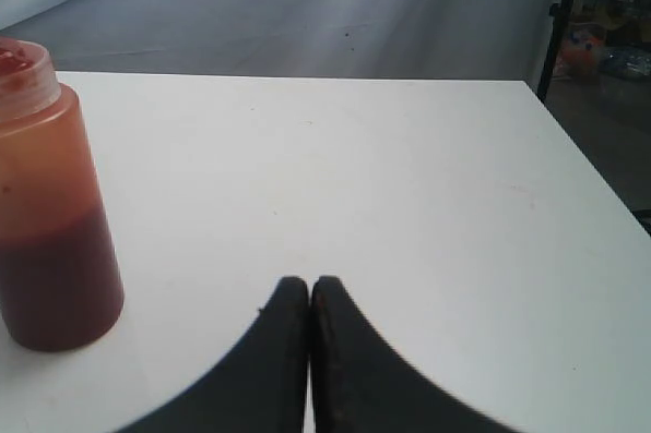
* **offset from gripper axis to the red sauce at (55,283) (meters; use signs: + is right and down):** (-0.142, 0.084)
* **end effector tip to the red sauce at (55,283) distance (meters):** 0.241
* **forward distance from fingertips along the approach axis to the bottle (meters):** 0.154
